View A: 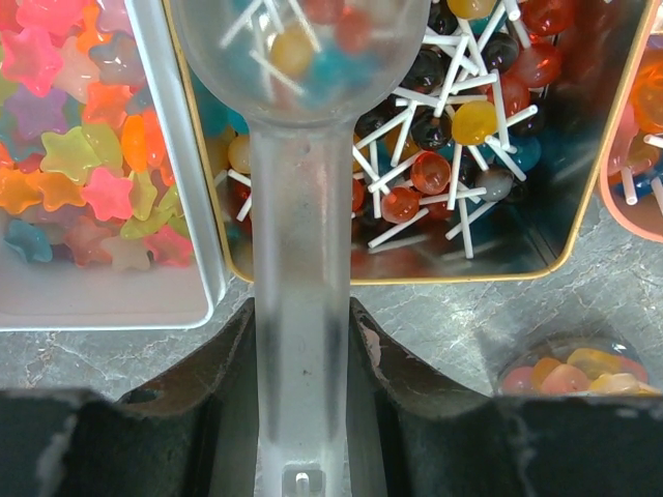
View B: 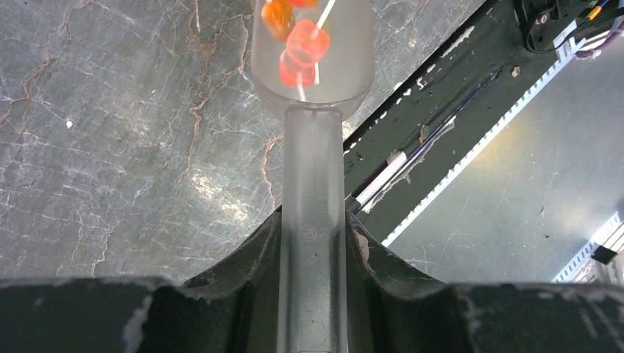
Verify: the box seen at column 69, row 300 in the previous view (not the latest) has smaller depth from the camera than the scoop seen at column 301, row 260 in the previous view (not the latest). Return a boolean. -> False
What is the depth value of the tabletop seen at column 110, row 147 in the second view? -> Approximately 22.8 cm.
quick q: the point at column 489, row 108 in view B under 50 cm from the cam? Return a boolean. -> True
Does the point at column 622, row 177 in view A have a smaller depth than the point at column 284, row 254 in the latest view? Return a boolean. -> False
